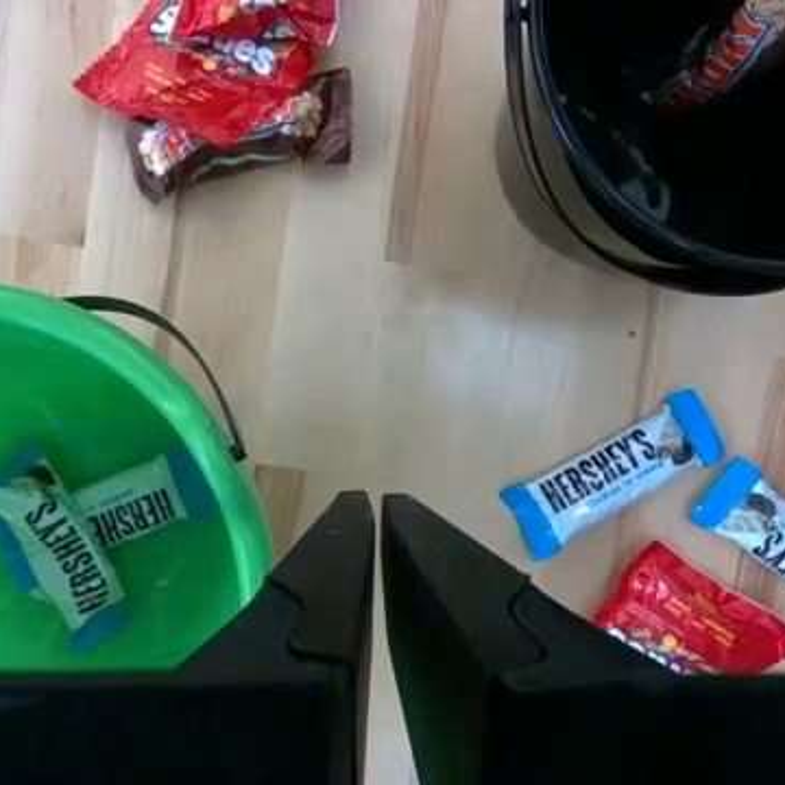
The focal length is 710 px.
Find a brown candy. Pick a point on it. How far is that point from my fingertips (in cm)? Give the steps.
Where the fingertips would meet: pixel (379, 522), depth ≈ 11.0 cm
Brown candy: pixel (304, 129), depth ≈ 29.0 cm
Ahead = object depth - fingertip depth = 29.0 - 11.0 = 18.0 cm
Right of the fingertips ≈ -1.4 cm
Down from the fingertips ≈ -13.0 cm
Distance = sqrt(ahead^2 + right^2 + down^2) = sqrt(18.0^2 + (-1.4)^2 + (-13.0)^2) = 22.2 cm
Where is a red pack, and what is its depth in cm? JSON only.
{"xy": [672, 613], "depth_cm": 30.4}
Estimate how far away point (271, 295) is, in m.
0.31
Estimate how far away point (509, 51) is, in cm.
20.6
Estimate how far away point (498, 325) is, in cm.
31.1
